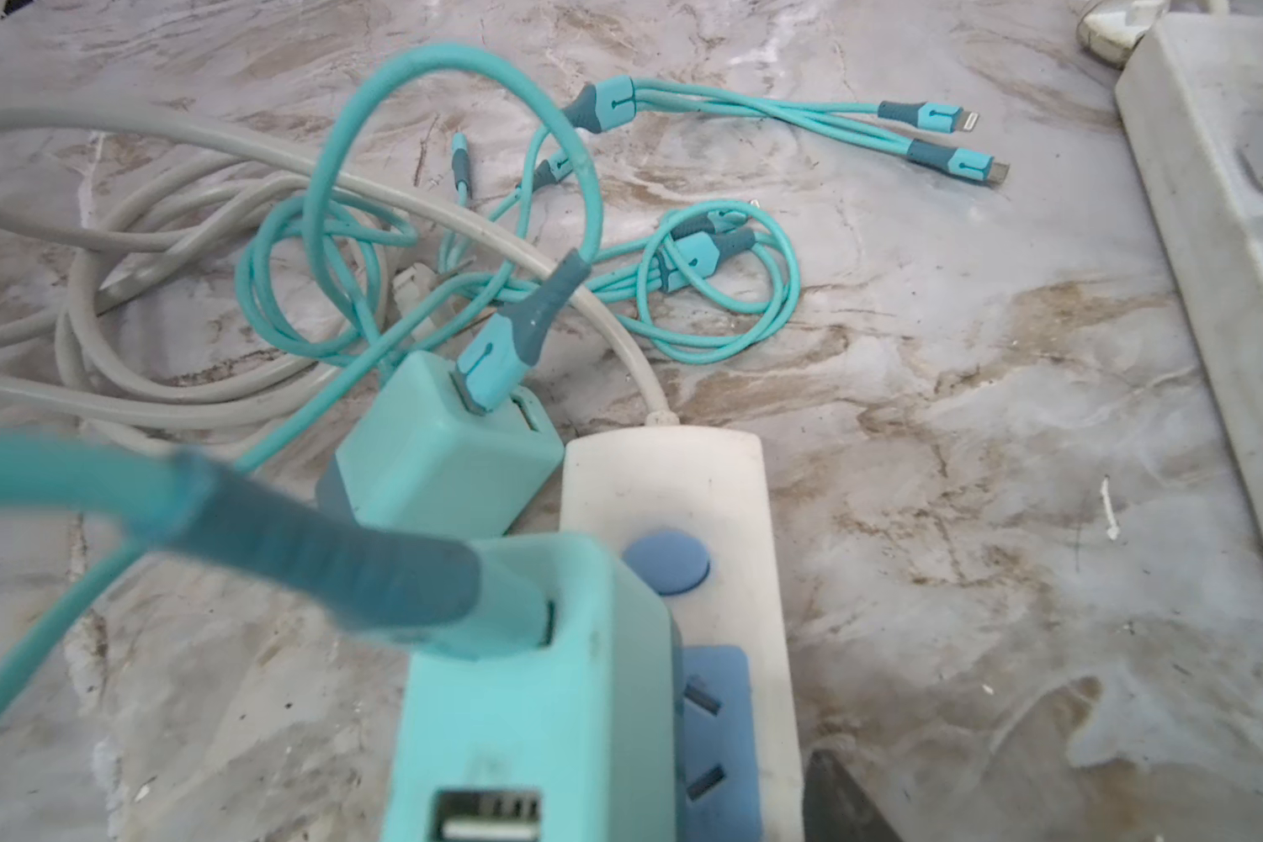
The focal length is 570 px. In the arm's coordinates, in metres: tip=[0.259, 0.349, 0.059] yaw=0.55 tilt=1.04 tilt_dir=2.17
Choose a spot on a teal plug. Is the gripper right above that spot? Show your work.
Teal plug: at (543, 789)
Going straight down, the gripper lands at: (650, 783)
Offset right in the picture ≈ -0.008 m
Offset up in the picture ≈ -0.005 m
Picture right, in the arm's axes = (cos(yaw), sin(yaw)) = (cos(0.55), sin(0.55)) = (0.853, 0.523)
Picture up, in the arm's axes = (-sin(yaw), cos(yaw)) = (-0.523, 0.853)
Move = offset right * picture right + offset up * picture up = -0.008 * (0.853, 0.523) + (-0.005) * (-0.523, 0.853) = (-0.004, -0.008) m
Goal = tip + move = (0.259, 0.349) + (-0.004, -0.008) = (0.255, 0.341) m
Length of the move = sqrt((-0.004)^2 + (-0.008)^2) = 0.009 m
Lined up (within 0.02 m)? 0.009 < 0.02, so yes
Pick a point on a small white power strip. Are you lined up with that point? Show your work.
Small white power strip: at (672, 483)
Going straight down, the gripper lands at: (650, 783)
Offset right in the picture ≈ 0.004 m
Offset up in the picture ≈ 0.061 m
Picture right, in the arm's axes = (cos(yaw), sin(yaw)) = (cos(0.55), sin(0.55)) = (0.853, 0.523)
Picture up, in the arm's axes = (-sin(yaw), cos(yaw)) = (-0.523, 0.853)
Move = offset right * picture right + offset up * picture up = 0.004 * (0.853, 0.523) + 0.061 * (-0.523, 0.853) = (-0.028, 0.054) m
Goal = tip + move = (0.259, 0.349) + (-0.028, 0.054) = (0.231, 0.403) m
Length of the move = sqrt((-0.028)^2 + 0.054^2) = 0.061 m
Lined up (within 0.02 m)? 0.061 >= 0.02, so no
